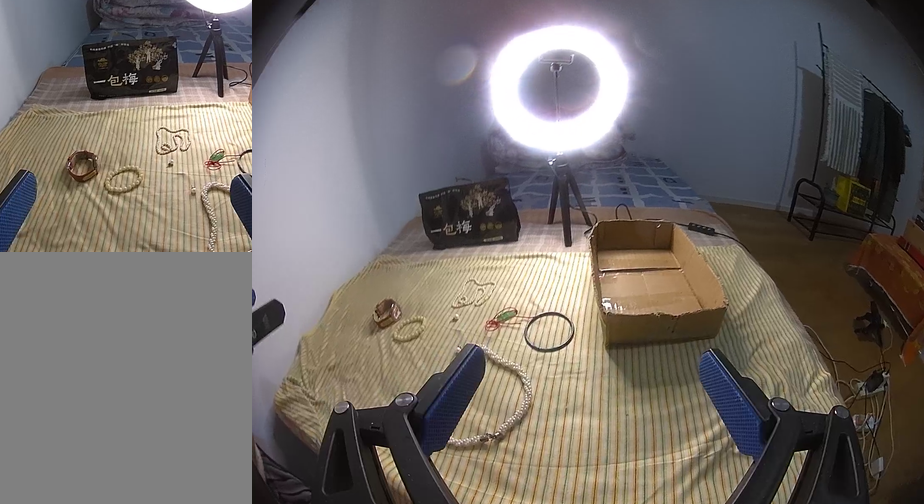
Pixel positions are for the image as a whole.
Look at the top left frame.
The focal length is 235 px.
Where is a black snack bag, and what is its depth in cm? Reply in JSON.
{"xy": [132, 68], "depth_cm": 58.7}
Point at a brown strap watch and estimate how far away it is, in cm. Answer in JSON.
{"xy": [84, 166], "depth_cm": 41.0}
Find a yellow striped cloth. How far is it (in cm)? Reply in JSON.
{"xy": [115, 247], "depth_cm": 28.0}
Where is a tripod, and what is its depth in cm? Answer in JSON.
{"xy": [216, 39], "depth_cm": 57.5}
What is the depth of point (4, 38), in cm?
52.7
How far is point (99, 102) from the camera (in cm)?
60.1
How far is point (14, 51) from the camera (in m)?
0.581
